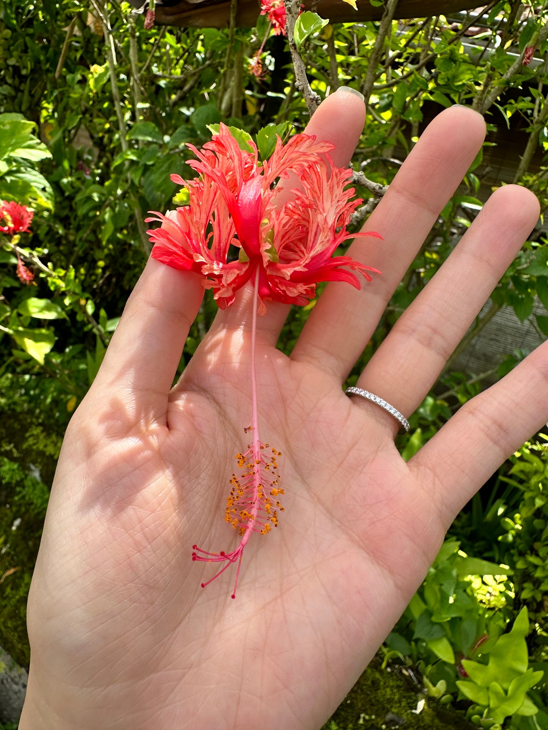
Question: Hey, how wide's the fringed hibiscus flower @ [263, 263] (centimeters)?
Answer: 5.3 centimeters

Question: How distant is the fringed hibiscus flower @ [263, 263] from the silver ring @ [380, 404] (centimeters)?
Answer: 5.5 centimeters

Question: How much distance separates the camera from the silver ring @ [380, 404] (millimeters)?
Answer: 248 millimeters

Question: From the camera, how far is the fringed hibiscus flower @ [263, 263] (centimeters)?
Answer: 22.2 centimeters

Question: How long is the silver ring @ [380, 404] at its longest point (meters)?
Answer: 0.019 meters

